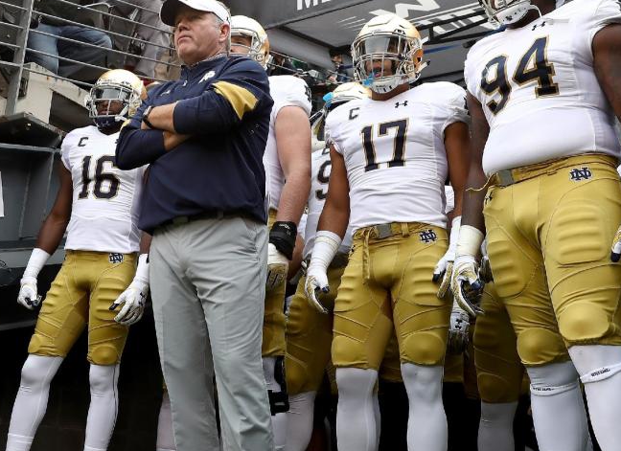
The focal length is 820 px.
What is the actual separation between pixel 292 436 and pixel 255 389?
1276 millimetres

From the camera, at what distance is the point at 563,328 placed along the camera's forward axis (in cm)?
254

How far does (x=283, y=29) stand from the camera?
7.08 meters

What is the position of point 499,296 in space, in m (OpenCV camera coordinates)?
(0.67, 0.25, 2.93)

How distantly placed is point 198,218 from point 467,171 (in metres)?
1.29

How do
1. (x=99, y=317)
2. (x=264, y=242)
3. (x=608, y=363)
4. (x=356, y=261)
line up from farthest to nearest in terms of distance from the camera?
(x=99, y=317) > (x=356, y=261) > (x=264, y=242) > (x=608, y=363)

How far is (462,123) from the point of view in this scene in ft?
11.8

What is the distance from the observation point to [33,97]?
5.71 meters

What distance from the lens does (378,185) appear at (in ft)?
11.7

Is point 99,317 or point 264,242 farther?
point 99,317

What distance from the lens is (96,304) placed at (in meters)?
4.11

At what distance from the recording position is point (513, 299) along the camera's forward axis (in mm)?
2788

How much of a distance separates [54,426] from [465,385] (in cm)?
272

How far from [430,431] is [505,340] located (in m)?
0.47

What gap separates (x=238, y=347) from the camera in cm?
269

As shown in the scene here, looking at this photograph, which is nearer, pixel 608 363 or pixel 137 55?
pixel 608 363

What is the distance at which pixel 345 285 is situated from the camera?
3445mm

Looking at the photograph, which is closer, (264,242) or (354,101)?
(264,242)

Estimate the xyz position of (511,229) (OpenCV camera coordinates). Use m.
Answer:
(0.68, 0.01, 2.84)

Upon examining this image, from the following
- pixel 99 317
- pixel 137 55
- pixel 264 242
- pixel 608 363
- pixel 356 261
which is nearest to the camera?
pixel 608 363

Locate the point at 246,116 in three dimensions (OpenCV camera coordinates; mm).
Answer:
(-225, -384, 2901)

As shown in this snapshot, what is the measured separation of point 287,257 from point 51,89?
3125mm

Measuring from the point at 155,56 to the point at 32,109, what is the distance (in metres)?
1.47
